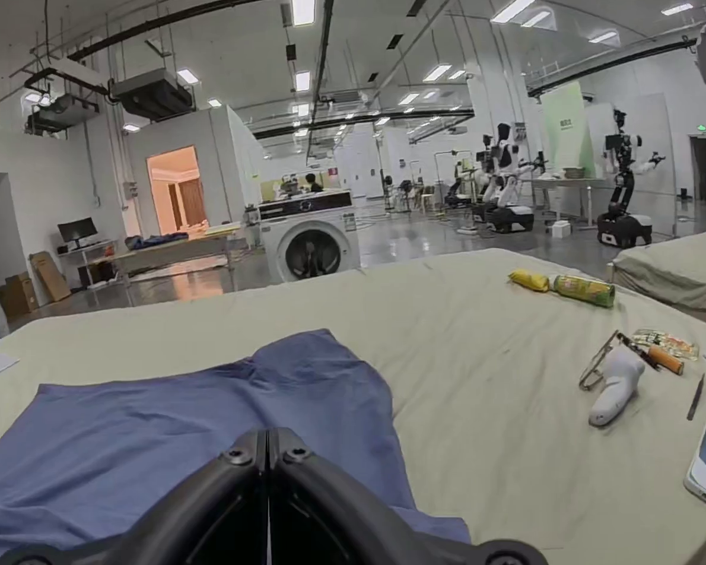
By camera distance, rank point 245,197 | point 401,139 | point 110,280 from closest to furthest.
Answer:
point 110,280, point 245,197, point 401,139

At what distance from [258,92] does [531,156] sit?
6.903 m

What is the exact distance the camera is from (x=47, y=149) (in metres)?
4.051

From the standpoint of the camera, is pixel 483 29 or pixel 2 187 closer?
pixel 2 187

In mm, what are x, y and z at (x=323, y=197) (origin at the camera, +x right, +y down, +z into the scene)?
(-170, -525, 2041)

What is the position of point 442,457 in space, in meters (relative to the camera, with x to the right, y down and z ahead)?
(0.110, 0.194, 0.347)

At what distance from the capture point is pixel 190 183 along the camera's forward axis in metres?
6.603

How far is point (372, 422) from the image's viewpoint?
0.393m

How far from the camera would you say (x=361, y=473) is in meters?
0.324

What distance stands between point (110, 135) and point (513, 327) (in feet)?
24.272

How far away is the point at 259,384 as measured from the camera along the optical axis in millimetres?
501

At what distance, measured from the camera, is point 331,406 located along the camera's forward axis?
0.439 metres

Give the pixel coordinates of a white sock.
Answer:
[615, 383]

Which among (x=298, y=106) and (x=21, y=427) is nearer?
(x=21, y=427)

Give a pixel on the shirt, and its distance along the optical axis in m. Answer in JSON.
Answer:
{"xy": [164, 432], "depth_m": 0.398}

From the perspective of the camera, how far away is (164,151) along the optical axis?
5.974 meters

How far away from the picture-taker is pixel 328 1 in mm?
3710

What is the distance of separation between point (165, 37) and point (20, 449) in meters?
8.580

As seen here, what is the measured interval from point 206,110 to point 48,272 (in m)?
4.525
